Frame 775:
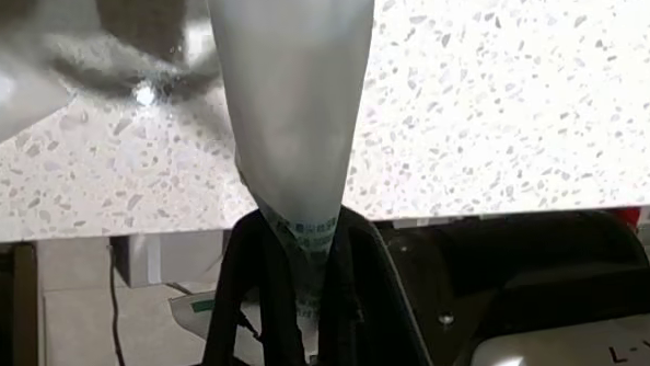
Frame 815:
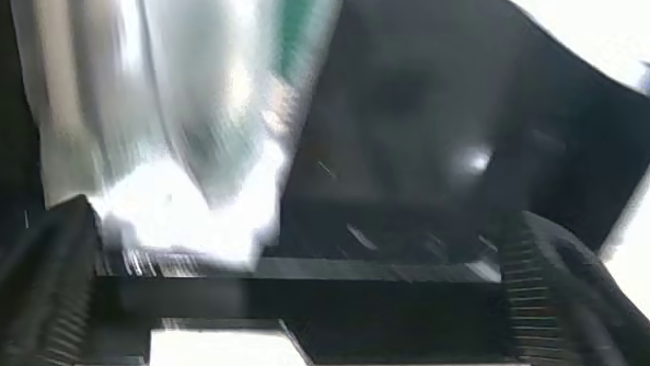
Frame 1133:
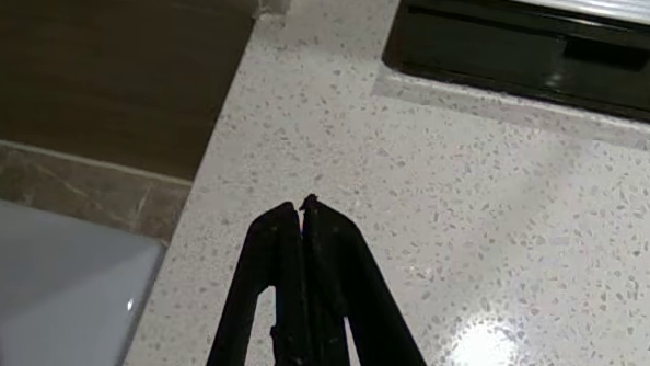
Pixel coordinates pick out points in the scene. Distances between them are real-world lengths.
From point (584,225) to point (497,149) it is 6.6cm.
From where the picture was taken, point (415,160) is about 43.7cm away.
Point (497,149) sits 44.1cm from the camera.
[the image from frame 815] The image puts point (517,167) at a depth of 23.4cm.
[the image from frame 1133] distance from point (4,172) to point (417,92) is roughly 48.5cm
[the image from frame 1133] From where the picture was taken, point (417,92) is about 46.4cm away.
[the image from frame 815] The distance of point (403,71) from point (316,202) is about 4.6cm.
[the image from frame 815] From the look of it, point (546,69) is 22.3cm from the camera.
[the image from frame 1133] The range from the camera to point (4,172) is 73.6cm.
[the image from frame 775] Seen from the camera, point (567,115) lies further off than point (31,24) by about 8.5cm.
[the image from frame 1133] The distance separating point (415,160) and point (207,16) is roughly 18.8cm.
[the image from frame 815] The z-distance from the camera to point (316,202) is 22.4cm.
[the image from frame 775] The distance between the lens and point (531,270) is 50.0cm.
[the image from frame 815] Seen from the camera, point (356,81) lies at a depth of 21.2cm.
